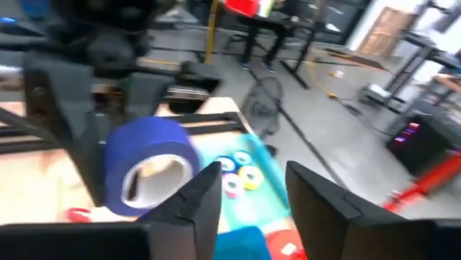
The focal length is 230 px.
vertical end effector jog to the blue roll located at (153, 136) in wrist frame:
0.3 inches up
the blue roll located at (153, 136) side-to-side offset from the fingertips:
2.2 inches left
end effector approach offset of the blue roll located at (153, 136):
0.9 inches
